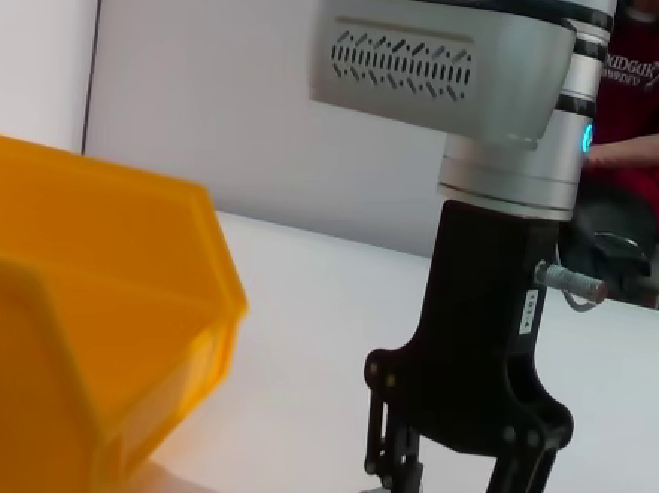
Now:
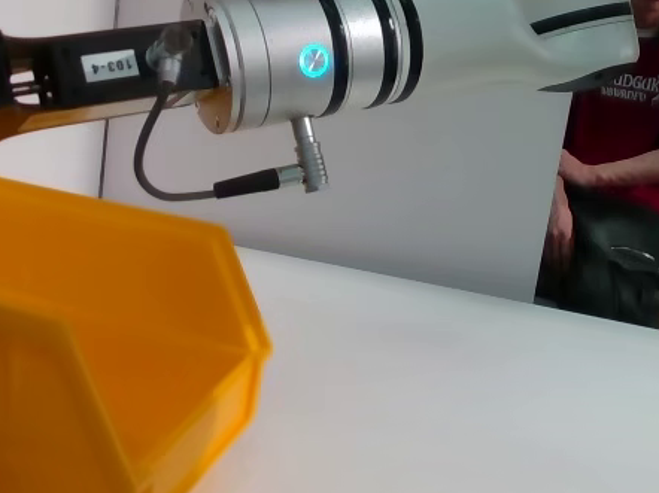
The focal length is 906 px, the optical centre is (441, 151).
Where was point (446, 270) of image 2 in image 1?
[427, 241]
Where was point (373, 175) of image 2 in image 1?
[357, 144]
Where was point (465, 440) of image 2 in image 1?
hidden
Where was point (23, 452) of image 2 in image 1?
out of view
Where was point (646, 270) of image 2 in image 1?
[628, 256]
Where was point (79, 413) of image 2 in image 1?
[52, 362]
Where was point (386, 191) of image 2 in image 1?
[370, 161]
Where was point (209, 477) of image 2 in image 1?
[181, 433]
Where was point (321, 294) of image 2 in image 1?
[301, 260]
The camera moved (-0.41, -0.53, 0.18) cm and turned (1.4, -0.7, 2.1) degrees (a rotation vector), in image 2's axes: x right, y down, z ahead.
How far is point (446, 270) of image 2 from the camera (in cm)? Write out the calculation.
Same point in image 1: (427, 241)
Lens distortion: small
Corrected for the turn = (427, 241) rotated by (-1.4, 0.7, -2.1) degrees = (442, 264)
Shift in y = 264 - 270 = -6 px, too small to triangulate
Depth by eye: about 80.5 cm
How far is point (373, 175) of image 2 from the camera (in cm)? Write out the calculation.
Same point in image 1: (357, 144)
Lens distortion: small
Corrected for the turn = (357, 144) rotated by (-1.4, 0.7, -2.1) degrees = (368, 169)
Shift in y = 169 - 175 = -6 px, too small to triangulate
Depth by eye: about 79.1 cm
